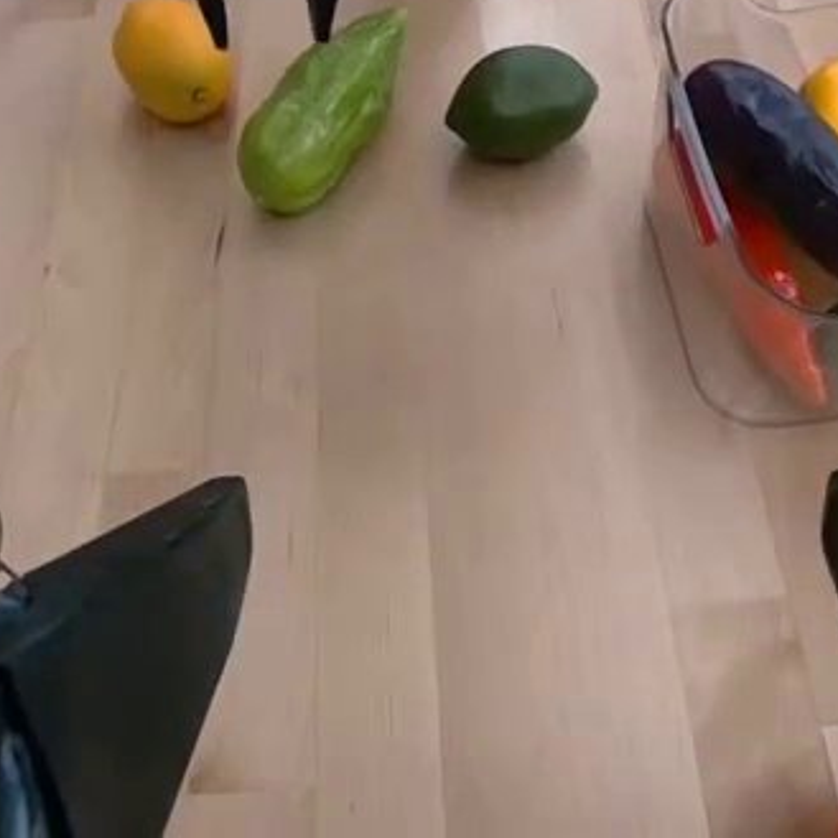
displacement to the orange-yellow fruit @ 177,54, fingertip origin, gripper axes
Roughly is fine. Approximately 0.15 metres left, 0.07 metres up and 0.36 metres forward.
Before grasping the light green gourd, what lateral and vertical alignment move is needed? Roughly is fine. About 0.07 metres left and 0.04 metres up.
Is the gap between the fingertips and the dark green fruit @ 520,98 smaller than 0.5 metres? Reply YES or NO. YES
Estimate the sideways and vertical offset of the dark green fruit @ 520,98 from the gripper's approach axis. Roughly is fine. Aligning the claw with the dark green fruit @ 520,98 in the gripper frame takes 0.03 metres right and 0.05 metres up.
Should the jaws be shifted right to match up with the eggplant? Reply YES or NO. YES
